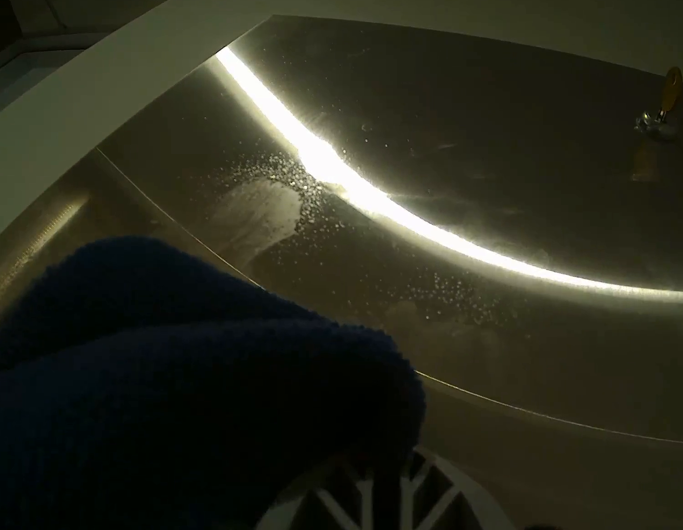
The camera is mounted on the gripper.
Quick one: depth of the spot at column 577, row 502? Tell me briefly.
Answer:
The depth is 9.7 cm.
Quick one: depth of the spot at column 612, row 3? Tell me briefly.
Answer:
The depth is 47.6 cm.
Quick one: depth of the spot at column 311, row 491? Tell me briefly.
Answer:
The depth is 8.4 cm.
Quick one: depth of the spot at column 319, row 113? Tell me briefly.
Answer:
The depth is 23.4 cm.
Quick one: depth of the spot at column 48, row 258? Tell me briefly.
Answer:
The depth is 18.2 cm.
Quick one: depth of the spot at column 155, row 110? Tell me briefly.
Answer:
The depth is 25.7 cm.
